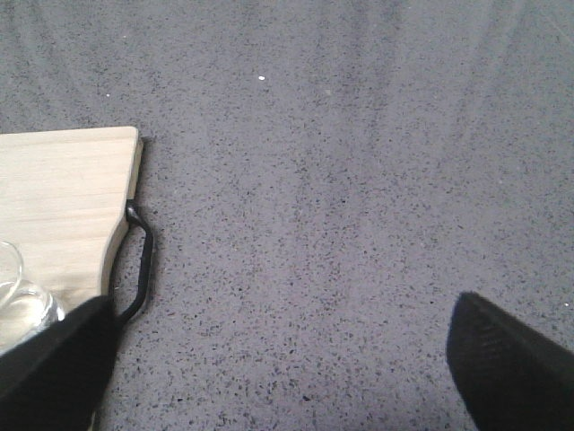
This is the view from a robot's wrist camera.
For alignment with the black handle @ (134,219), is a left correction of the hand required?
yep

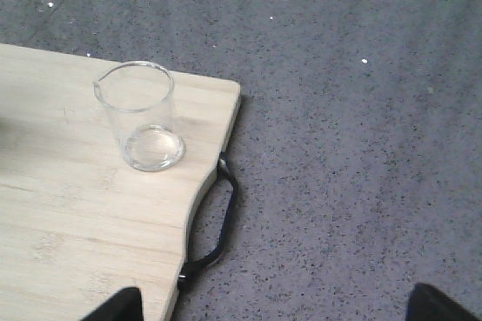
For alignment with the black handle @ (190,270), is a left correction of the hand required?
yep

